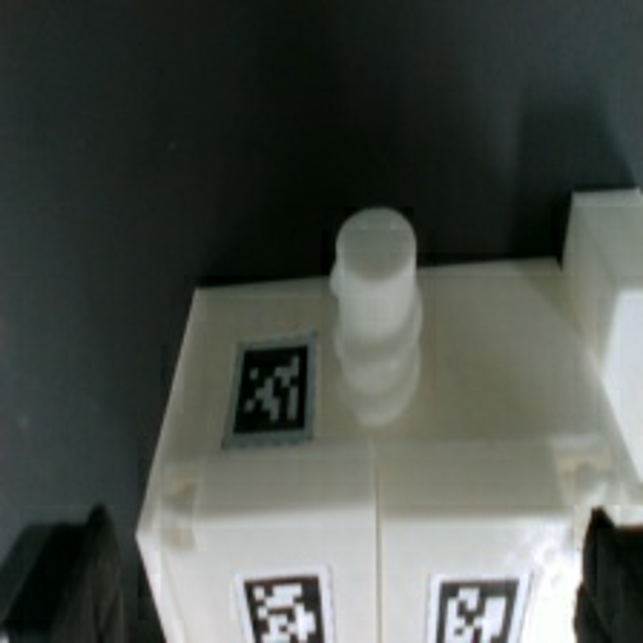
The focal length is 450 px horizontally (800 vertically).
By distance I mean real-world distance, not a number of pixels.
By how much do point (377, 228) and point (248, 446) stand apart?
0.153 ft

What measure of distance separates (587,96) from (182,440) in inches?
4.99

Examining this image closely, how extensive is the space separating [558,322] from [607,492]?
0.04 m

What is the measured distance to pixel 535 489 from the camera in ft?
0.35

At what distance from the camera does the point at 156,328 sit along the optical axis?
16.3 centimetres

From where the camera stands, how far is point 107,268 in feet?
0.51

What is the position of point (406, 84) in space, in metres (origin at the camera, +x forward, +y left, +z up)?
(0.131, -0.023, 0.038)

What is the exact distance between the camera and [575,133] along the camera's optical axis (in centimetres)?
13.5

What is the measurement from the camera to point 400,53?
0.420ft

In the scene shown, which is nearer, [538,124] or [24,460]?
[538,124]

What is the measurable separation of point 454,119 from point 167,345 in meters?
0.11

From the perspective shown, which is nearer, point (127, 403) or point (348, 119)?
point (348, 119)

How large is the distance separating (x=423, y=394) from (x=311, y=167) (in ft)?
0.17

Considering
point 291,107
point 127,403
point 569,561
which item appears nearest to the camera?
point 569,561

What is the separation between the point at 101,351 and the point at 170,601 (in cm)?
7.3

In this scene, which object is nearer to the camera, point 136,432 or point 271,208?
point 271,208

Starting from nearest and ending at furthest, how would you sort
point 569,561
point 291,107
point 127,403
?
point 569,561 < point 291,107 < point 127,403

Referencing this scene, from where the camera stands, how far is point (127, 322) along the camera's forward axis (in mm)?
163

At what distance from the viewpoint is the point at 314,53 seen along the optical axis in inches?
5.06

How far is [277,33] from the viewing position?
12.7cm

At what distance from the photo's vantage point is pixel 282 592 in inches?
4.63

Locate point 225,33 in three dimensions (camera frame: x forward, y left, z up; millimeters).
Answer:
(127, 28, 45)

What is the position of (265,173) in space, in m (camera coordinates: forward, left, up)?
(0.141, 0.019, 0.025)
